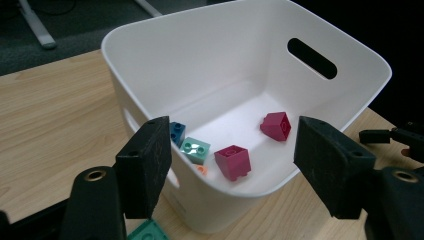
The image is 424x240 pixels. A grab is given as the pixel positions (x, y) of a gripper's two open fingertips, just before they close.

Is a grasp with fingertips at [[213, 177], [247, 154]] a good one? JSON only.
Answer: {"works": true}

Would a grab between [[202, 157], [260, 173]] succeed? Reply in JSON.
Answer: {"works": false, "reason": "blocked"}

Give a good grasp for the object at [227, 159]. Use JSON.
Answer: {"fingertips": [[224, 191], [237, 142]]}

